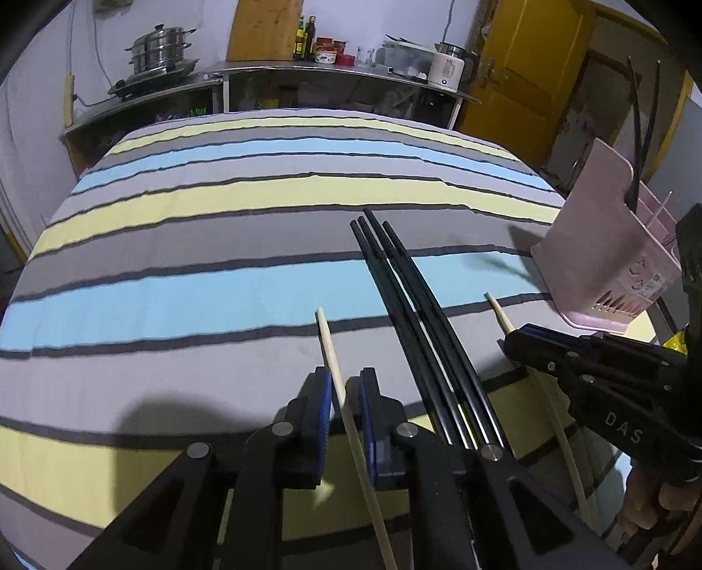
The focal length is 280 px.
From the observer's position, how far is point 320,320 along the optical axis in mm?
144

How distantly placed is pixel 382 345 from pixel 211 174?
0.215 meters

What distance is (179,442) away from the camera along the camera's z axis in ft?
0.296

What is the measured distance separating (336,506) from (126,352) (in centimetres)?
13.0

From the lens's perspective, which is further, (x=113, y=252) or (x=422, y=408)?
(x=113, y=252)

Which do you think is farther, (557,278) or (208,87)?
(208,87)

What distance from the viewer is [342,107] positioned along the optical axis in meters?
1.229

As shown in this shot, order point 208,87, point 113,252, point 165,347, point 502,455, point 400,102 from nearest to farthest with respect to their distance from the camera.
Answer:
1. point 502,455
2. point 165,347
3. point 113,252
4. point 208,87
5. point 400,102

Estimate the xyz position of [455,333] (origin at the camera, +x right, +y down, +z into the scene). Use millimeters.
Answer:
(61, 28, 151)

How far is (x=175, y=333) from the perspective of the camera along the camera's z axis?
0.403 ft

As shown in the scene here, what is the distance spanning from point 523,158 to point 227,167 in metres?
1.955

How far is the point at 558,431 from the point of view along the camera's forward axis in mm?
116

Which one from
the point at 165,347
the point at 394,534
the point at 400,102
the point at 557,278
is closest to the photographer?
the point at 394,534

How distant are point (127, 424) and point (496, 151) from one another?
2.083 ft

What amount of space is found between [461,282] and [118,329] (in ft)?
0.725

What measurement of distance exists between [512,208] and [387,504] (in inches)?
12.64

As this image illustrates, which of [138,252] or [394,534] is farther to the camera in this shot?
[138,252]

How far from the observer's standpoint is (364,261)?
0.580 feet

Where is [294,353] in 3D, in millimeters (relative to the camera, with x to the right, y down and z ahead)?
(-27, 33, 130)

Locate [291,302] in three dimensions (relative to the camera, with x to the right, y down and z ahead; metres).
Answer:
(-0.033, 0.009, 0.149)

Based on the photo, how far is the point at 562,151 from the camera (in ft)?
7.864

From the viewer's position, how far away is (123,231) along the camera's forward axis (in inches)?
6.31

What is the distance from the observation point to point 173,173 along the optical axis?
217 millimetres
